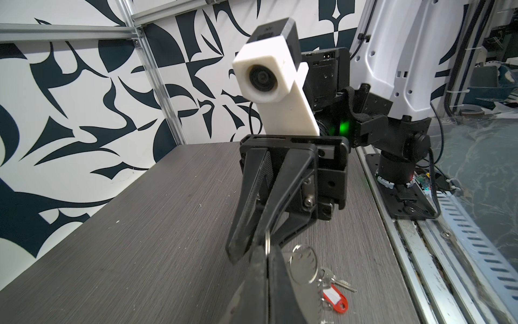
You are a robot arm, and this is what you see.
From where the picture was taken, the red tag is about 0.245m away.
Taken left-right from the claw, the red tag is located 0.094m to the right.
